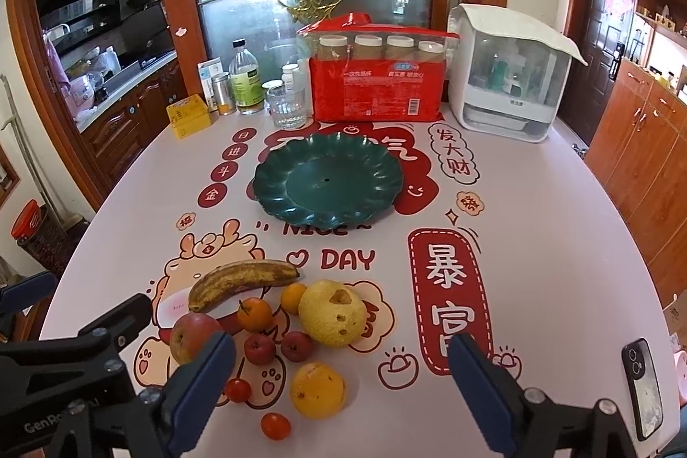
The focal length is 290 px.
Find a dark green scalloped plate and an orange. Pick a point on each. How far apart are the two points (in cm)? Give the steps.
Dark green scalloped plate: at (322, 181), depth ≈ 46.8 cm
Orange: at (256, 317), depth ≈ 30.3 cm
Difference in the image plane ≈ 19.6 cm
Depth difference = 46.8 - 30.3 = 16.5 cm
Distance = √(difference in the image plane² + depth difference²) = √(19.6² + 16.5²) = 25.6 cm
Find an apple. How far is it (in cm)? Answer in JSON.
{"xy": [192, 330], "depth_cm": 26.5}
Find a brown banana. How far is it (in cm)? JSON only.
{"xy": [238, 277], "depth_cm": 33.4}
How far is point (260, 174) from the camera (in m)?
0.463
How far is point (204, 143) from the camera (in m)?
0.588
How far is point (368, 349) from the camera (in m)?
0.310
